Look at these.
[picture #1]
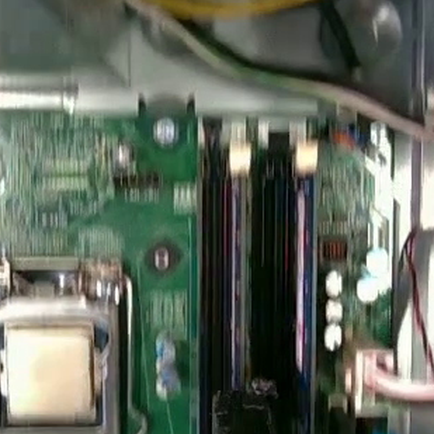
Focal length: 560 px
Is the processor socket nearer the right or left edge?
left

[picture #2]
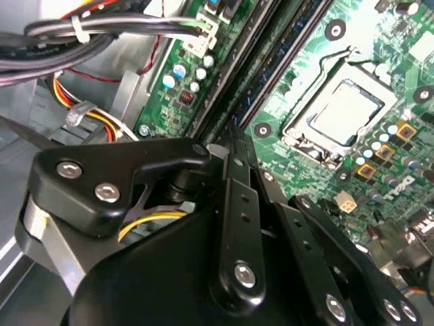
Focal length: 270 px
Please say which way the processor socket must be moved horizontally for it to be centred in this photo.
left

